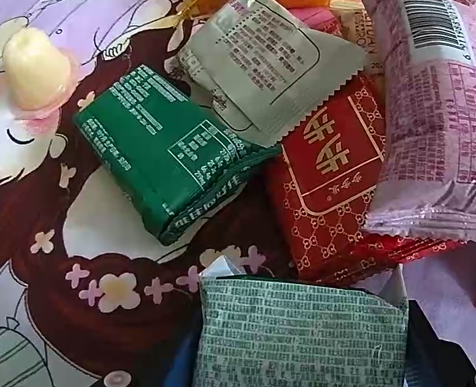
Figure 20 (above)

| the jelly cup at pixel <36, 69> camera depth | 17 cm. |
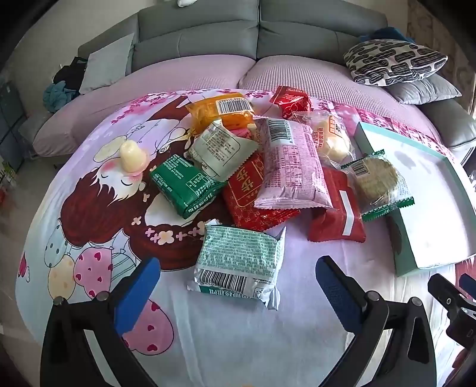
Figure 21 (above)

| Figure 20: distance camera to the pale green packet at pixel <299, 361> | 9 cm. |
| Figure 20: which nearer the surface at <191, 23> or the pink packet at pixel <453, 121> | The pink packet at pixel <453, 121>. |
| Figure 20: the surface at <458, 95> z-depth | 9 cm. |
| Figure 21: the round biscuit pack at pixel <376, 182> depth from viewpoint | 14 cm. |
